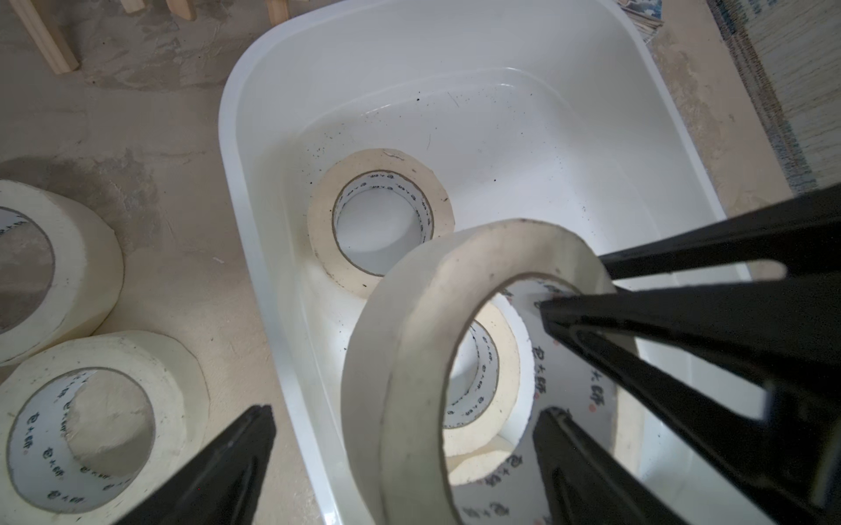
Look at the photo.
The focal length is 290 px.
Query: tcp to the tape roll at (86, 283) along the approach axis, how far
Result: approx. 10.3 centimeters
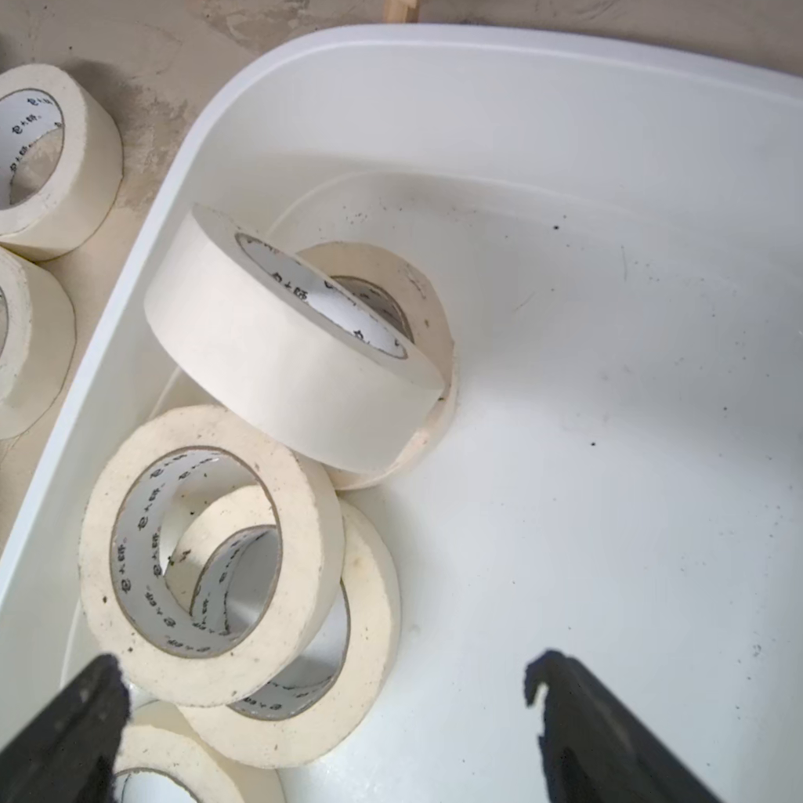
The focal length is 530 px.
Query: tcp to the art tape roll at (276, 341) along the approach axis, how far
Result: approx. 8.8 centimeters
